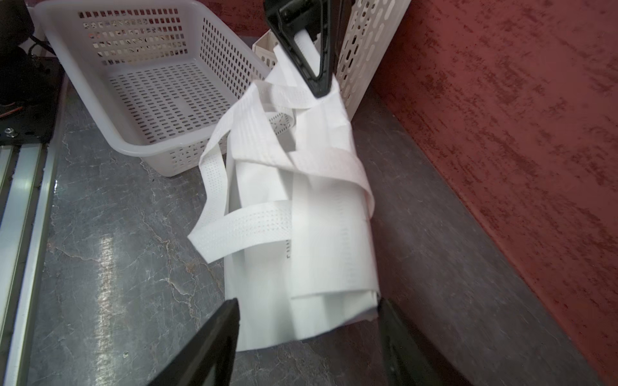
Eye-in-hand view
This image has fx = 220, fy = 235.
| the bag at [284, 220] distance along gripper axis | 44 millimeters |
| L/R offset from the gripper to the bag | Left: 13 millimeters |
